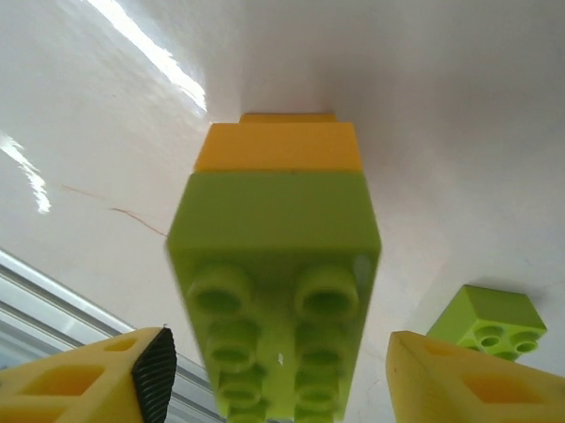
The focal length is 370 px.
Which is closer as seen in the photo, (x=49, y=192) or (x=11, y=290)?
(x=49, y=192)

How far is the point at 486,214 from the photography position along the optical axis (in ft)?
0.474

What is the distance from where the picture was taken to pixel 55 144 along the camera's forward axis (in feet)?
0.438

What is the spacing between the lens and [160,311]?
0.637 ft

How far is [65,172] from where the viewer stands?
0.141m

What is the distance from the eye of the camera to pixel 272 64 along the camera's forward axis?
113 millimetres

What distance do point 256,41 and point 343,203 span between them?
67mm

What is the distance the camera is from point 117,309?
0.194m

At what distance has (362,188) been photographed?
0.071 meters

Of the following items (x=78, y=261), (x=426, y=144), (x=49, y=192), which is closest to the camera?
(x=426, y=144)

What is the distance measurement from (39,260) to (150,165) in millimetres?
87

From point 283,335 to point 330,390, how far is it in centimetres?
1.9

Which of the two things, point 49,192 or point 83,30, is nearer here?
point 83,30

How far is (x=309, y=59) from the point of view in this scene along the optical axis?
112 mm

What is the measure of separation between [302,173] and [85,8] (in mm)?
85

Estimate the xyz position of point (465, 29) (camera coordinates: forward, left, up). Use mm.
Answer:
(105, -52, 51)

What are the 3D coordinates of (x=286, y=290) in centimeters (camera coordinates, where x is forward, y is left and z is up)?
(6.3, -0.1, -1.3)

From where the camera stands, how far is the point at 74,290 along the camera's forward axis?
18.7 cm

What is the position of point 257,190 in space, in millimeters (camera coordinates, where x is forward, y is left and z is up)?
(71, 5, 4)

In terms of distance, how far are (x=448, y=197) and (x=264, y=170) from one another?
0.300 feet

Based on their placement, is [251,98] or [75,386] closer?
[75,386]

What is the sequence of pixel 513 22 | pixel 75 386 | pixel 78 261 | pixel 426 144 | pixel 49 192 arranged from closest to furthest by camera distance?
pixel 75 386
pixel 513 22
pixel 426 144
pixel 49 192
pixel 78 261

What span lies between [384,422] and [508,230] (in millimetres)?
184
